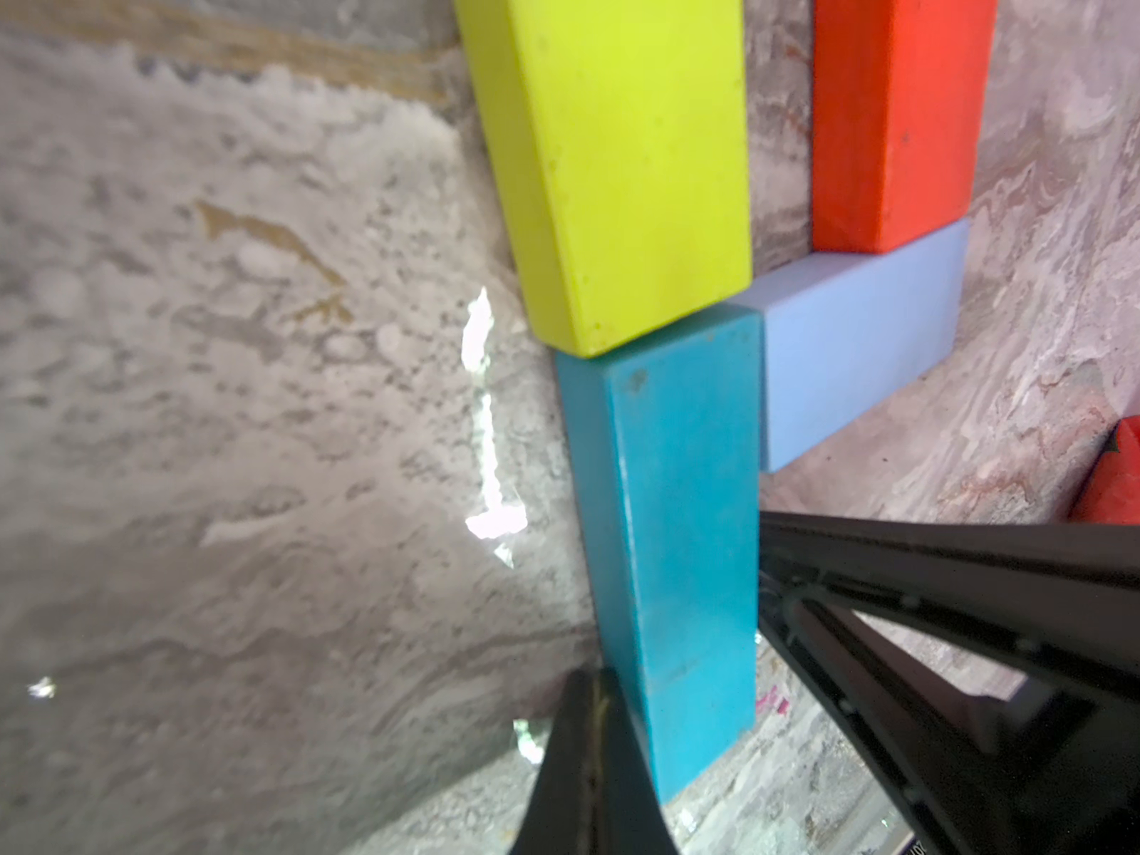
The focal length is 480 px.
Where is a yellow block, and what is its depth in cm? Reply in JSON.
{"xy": [609, 87], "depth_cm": 5.0}
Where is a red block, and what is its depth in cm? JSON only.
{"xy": [899, 51], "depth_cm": 7.2}
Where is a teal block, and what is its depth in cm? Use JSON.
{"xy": [662, 402], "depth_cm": 6.6}
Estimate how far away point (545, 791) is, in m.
0.065
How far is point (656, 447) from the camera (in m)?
0.068
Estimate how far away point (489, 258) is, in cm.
6.3
